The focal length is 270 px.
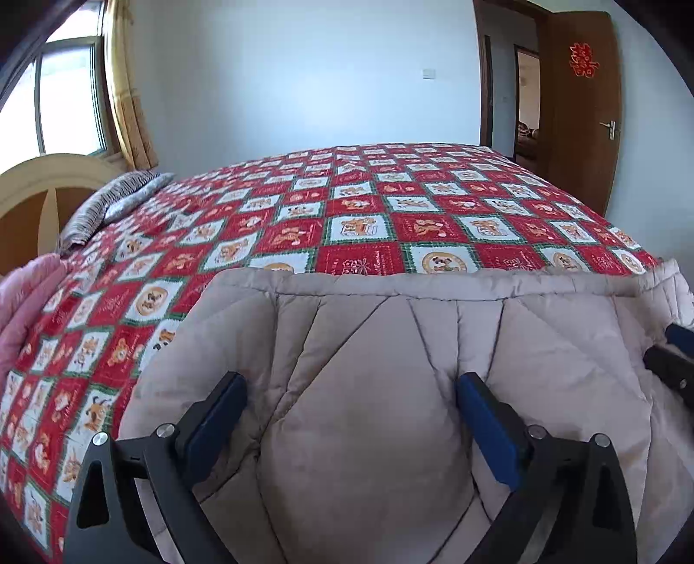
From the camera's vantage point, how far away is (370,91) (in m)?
1.43

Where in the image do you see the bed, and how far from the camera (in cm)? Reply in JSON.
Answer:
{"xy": [369, 208], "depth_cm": 39.8}

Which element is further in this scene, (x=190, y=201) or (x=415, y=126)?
(x=415, y=126)

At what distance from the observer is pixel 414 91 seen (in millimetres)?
1425

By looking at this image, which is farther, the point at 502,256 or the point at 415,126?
the point at 415,126

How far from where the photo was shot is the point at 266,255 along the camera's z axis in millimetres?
314

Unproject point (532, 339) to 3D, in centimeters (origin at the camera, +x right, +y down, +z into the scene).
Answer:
(8.2, 1.8, 9.9)

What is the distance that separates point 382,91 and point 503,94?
257.0 centimetres

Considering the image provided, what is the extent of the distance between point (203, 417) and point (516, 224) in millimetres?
432

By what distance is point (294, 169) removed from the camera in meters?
0.70

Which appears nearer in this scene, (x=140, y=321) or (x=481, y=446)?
(x=481, y=446)

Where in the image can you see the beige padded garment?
(369, 369)

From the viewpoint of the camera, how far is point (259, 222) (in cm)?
42.0

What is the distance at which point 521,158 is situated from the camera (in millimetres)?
2958

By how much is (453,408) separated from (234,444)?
0.08 meters

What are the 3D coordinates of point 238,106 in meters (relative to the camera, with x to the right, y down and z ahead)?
(-0.796, -1.370, 1.416)

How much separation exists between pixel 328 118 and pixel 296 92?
30.9 centimetres

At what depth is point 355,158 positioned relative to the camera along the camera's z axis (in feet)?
2.44

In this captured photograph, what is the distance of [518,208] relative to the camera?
0.40 m
